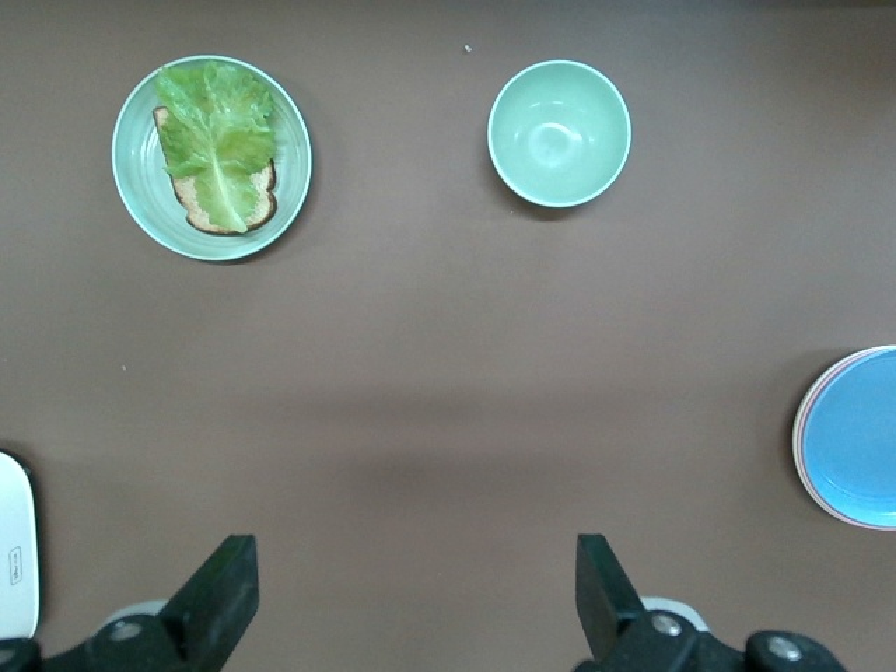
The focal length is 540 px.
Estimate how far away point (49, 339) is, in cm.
57.7
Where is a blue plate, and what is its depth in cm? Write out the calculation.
Position in the image: (858, 437)
Edge pixels: (843, 359), (843, 521)
Apparent span = 521 - 359 = 162 px
Physical span ≈ 17.1 cm
Distance from the camera = focal length × physical span / apparent span = 540 × 17.1 / 162 = 57.0 cm
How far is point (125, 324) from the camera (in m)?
0.575
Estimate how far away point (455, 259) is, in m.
0.567
